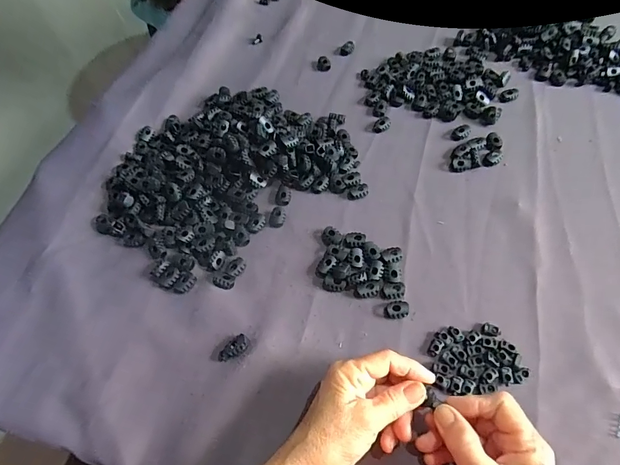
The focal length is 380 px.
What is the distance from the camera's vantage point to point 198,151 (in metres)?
0.453

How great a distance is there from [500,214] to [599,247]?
0.099 m

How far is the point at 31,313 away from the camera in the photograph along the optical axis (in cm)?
38.5

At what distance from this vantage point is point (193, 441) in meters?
0.321

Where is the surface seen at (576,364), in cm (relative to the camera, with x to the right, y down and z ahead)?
(23.6, 11.7, 33.4)

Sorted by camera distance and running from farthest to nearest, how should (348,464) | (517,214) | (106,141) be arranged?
(106,141) > (517,214) > (348,464)

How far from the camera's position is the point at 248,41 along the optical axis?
0.592m

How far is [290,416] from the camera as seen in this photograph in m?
0.326

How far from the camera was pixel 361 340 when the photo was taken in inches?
14.11

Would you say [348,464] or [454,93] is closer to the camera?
[348,464]

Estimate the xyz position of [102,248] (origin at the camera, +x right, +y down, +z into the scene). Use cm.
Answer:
(-22.3, 1.7, 42.1)

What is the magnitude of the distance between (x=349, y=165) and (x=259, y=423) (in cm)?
28.7

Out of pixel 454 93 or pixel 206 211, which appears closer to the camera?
pixel 206 211

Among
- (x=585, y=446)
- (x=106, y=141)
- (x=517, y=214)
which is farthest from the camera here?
(x=106, y=141)

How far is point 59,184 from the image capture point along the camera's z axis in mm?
457

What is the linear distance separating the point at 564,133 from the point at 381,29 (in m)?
0.303

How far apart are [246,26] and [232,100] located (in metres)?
0.176

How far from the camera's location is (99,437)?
0.331m

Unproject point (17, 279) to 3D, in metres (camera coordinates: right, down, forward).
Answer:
(-0.300, 0.048, 0.406)

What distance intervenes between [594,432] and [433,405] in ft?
0.464

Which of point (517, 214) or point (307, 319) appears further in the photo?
point (517, 214)

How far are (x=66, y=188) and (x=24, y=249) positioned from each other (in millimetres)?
82

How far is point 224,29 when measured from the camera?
60.5 cm
